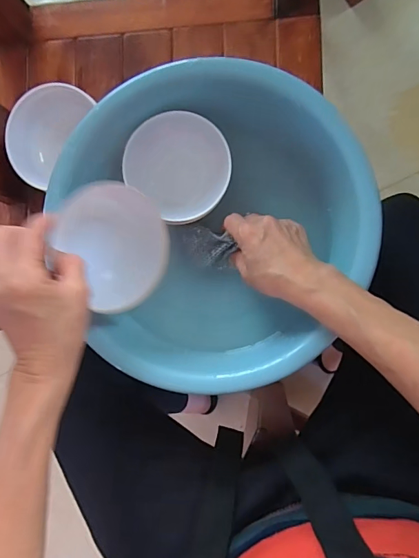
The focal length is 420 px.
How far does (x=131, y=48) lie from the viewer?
551mm

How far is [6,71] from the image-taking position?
22.60 inches

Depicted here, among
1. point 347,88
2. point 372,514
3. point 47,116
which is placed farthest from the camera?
point 347,88

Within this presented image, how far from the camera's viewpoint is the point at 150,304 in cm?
52.2

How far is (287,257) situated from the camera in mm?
388

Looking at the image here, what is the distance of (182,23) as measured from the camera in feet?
1.818

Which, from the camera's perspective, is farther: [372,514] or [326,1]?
[326,1]

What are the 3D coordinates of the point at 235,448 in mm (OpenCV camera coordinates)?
(29, 193, 483)

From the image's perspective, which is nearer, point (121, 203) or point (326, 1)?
point (121, 203)

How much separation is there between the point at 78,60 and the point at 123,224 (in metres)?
0.292

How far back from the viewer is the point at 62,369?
322mm

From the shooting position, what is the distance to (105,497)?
0.449m

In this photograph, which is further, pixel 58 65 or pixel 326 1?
pixel 326 1

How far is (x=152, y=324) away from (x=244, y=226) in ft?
0.612

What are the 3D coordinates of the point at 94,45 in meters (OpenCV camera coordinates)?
(-0.152, -0.307, 0.556)

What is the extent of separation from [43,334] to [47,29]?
1.523ft

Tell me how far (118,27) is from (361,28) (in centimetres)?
63.7

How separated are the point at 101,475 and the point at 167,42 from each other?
532mm

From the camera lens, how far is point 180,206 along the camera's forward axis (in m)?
0.506

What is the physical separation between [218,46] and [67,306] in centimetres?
40.3

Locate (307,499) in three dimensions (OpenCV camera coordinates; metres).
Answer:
(0.081, 0.184, 0.353)

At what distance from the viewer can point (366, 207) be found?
0.387 meters

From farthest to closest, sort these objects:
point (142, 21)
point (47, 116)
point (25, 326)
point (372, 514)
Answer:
point (142, 21) → point (47, 116) → point (372, 514) → point (25, 326)
